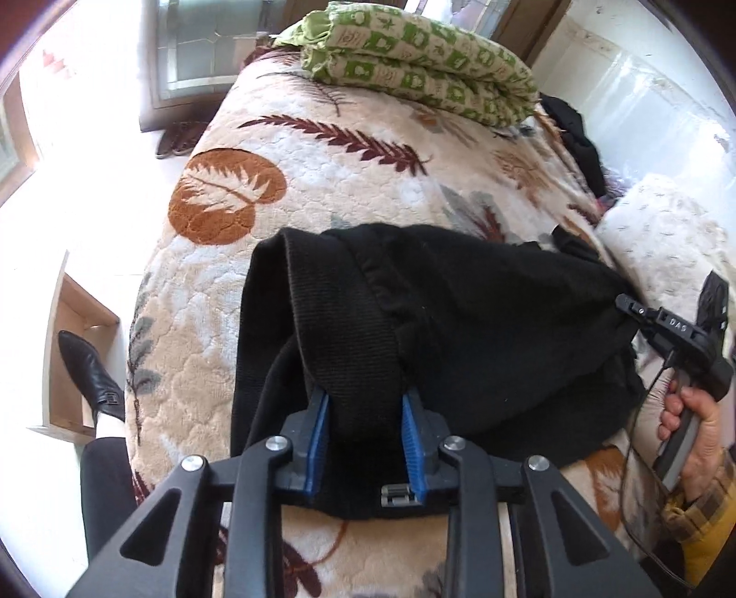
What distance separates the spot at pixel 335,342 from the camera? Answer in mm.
115mm

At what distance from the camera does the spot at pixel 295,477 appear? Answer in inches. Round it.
3in

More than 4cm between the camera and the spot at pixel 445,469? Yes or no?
Yes

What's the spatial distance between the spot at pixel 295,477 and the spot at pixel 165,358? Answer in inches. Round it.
5in

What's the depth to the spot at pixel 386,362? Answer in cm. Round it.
11cm

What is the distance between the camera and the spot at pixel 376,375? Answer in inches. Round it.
4in

